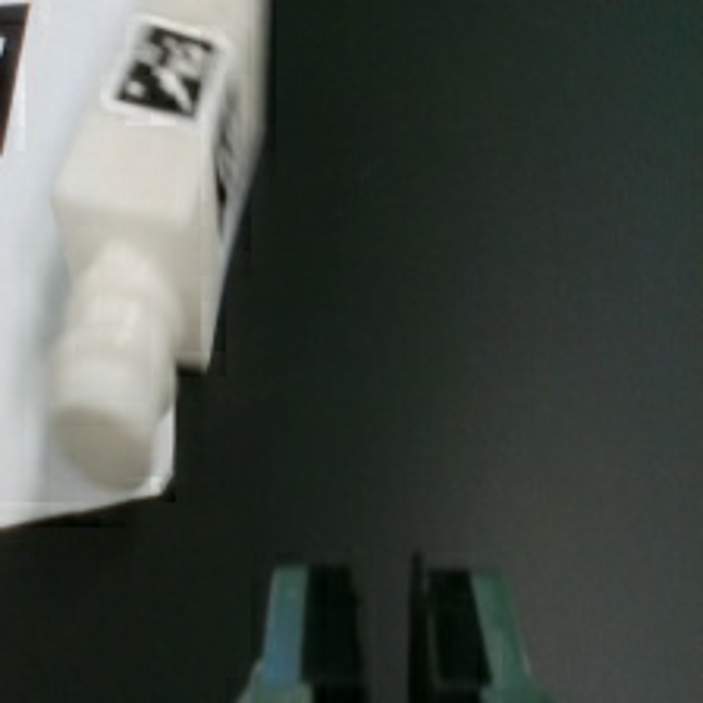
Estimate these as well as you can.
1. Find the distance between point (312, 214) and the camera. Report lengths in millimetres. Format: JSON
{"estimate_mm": 157}
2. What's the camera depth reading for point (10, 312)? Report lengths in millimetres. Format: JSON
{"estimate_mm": 130}
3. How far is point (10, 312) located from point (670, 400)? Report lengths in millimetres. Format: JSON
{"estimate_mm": 182}
